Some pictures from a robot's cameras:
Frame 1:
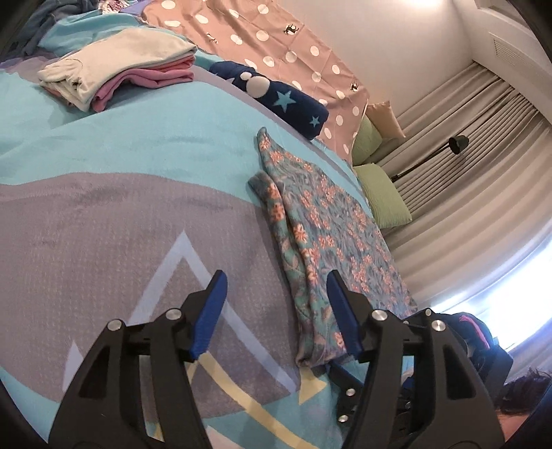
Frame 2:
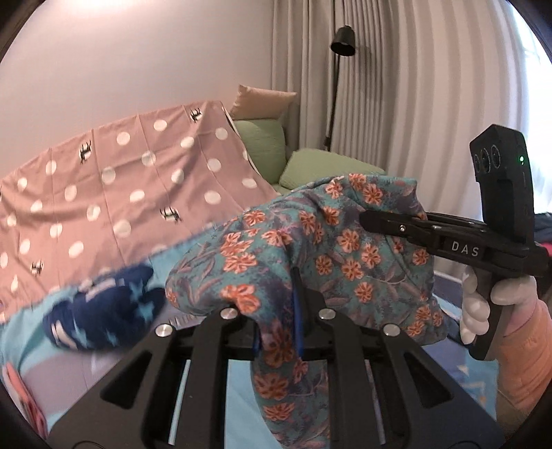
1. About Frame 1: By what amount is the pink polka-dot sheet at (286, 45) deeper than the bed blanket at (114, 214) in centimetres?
The gap is 75.2 cm.
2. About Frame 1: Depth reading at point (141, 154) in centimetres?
That's 14.3 cm.
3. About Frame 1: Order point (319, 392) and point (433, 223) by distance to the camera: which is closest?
Point (319, 392) is nearer the lens.
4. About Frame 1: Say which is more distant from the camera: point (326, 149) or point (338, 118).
I'd go with point (338, 118).
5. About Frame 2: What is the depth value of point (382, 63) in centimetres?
Its depth is about 75.0 cm.
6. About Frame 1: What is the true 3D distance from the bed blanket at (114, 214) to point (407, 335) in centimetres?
My estimate is 16.9 cm.
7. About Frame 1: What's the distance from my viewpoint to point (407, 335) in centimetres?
6.5 cm, roughly.
